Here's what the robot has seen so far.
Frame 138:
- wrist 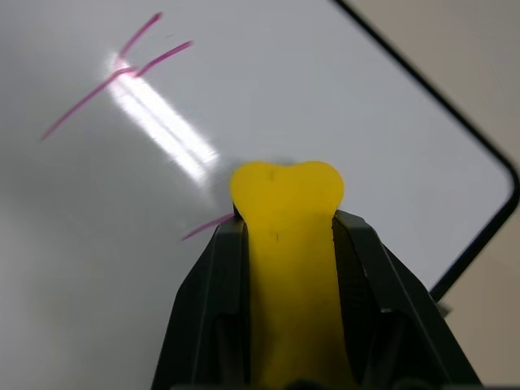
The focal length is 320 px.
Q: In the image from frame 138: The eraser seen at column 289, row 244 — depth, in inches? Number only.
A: 3.5
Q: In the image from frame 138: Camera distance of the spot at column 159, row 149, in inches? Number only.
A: 4.6
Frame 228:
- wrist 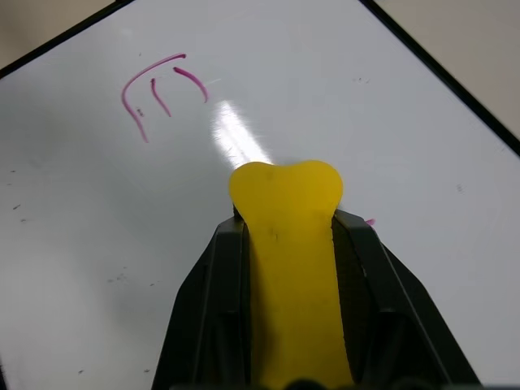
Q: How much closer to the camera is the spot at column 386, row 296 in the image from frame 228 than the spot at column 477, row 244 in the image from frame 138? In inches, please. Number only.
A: 2.0
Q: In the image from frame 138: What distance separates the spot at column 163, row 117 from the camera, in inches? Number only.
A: 4.6
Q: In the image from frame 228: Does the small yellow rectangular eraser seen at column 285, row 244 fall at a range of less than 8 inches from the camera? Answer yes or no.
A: Yes.
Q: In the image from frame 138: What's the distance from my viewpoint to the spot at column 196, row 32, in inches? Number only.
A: 4.8
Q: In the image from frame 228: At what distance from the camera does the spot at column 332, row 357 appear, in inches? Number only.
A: 3.1
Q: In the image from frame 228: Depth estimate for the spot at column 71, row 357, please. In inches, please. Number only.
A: 4.4
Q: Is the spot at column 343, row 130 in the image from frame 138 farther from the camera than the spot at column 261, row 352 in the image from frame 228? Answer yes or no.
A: Yes.
